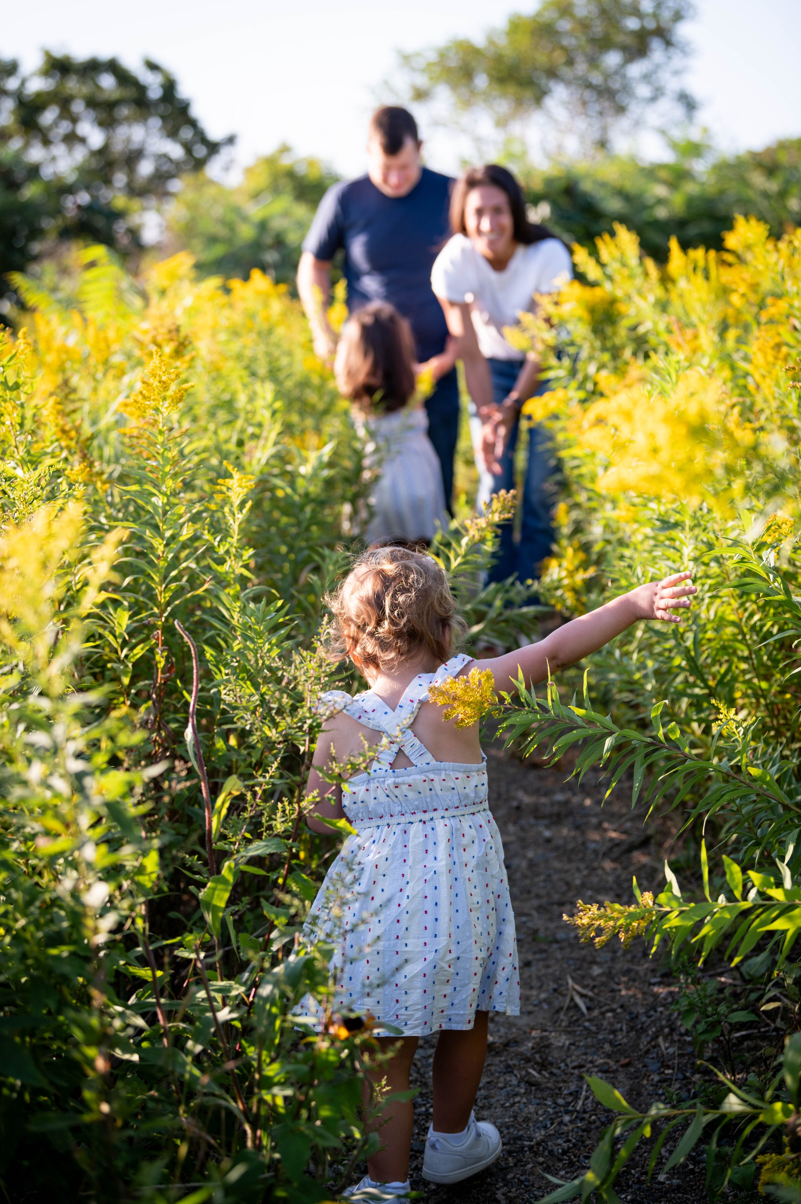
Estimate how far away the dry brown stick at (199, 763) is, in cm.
123.0
